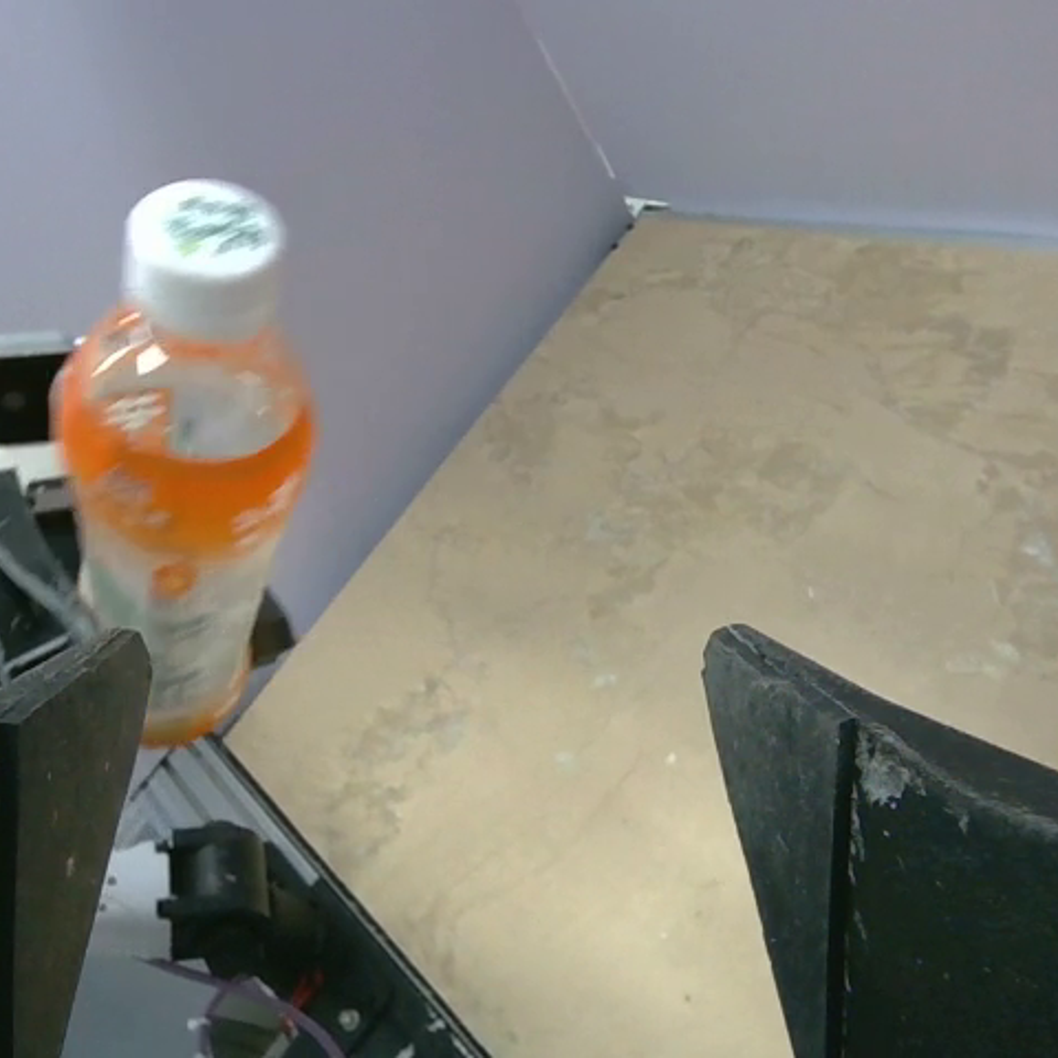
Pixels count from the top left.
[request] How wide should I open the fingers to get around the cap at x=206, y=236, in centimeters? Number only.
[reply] 3.0
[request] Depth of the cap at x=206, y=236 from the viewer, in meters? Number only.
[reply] 0.190
